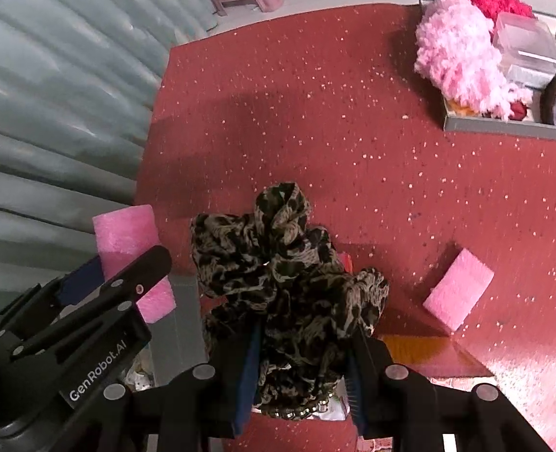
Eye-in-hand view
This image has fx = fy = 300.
Q1. Compute the depth of the grey tray @ x=537, y=129 in camera coordinates.
(A) 10.7 centimeters
(B) 22.1 centimeters
A1. B

Q2. Compute the depth of the leopard-print cloth @ x=284, y=275 in camera coordinates.
(A) 20.0 centimeters
(B) 10.5 centimeters
A2. B

Q3. Compute the depth of the spot at pixel x=97, y=88 in camera coordinates.
(A) 68.8 centimeters
(B) 141.9 centimeters
A3. A

Q4. Compute the depth of the spot at pixel x=179, y=41 in camera coordinates.
(A) 61.3 centimeters
(B) 99.6 centimeters
A4. B

Q5. Compute the depth of the spot at pixel x=223, y=217 in camera coordinates.
(A) 11.6 centimeters
(B) 19.0 centimeters
A5. A

Q6. Compute the depth of the spot at pixel x=438, y=178 in camera coordinates.
(A) 7.0 centimeters
(B) 14.0 centimeters
(C) 28.1 centimeters
A6. C

Q7. From where the camera stands, is the spot at pixel x=62, y=251 or the spot at pixel x=317, y=344 closer?
(A) the spot at pixel x=62, y=251
(B) the spot at pixel x=317, y=344
A7. B

